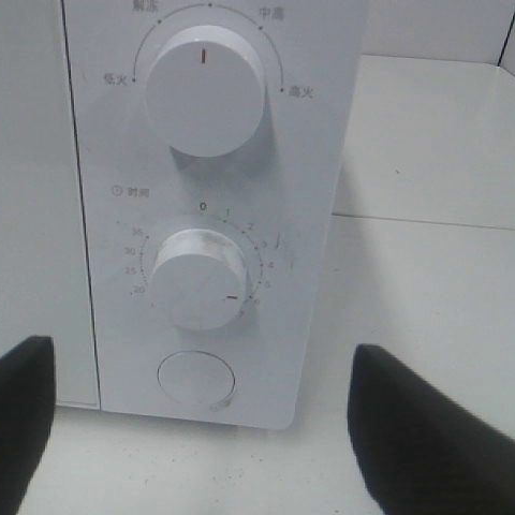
- vertical distance from gripper axis to the microwave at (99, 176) (tool frame)?
- 30 mm up.
- is the gripper right of the microwave
- Yes.
- In this image, how far are the gripper's fingertips from the round button at (206, 81)?
- 94 mm.
- Quick one: depth of the microwave?
- 193 mm.
